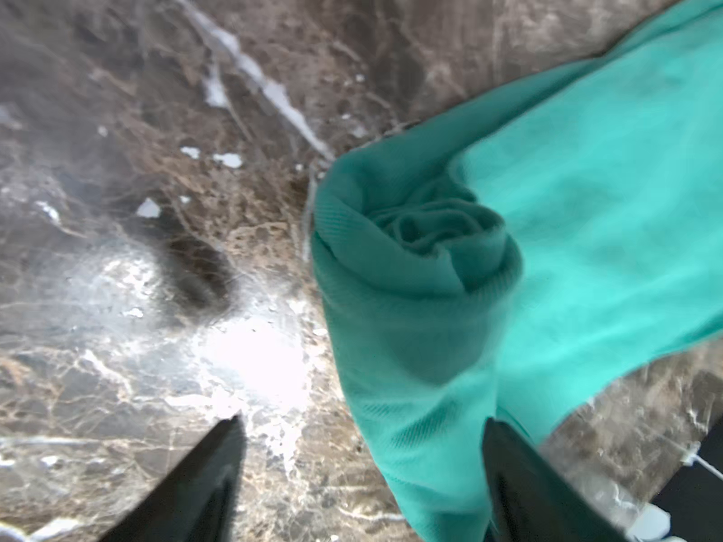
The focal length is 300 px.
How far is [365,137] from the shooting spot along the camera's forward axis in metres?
0.124

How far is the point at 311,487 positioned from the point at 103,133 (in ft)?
0.598

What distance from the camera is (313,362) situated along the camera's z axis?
0.492ft

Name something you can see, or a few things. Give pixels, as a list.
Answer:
- small roll [425,263]

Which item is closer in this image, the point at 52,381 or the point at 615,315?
the point at 52,381

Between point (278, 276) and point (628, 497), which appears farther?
point (628, 497)

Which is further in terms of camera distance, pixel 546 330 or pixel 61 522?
pixel 546 330

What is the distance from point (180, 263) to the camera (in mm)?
113

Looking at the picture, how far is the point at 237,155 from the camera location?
109mm

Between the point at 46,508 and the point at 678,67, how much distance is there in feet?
1.130

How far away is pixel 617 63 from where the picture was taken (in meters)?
0.143

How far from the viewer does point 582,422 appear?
29.4 cm

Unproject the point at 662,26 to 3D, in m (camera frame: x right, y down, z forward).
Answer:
(0.161, -0.122, 0.154)

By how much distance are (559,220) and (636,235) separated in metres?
0.071

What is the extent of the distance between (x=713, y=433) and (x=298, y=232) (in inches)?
31.50

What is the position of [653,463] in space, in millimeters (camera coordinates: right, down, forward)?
(431, 266, 439)

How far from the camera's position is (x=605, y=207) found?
0.161 m

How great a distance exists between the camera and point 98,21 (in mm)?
85
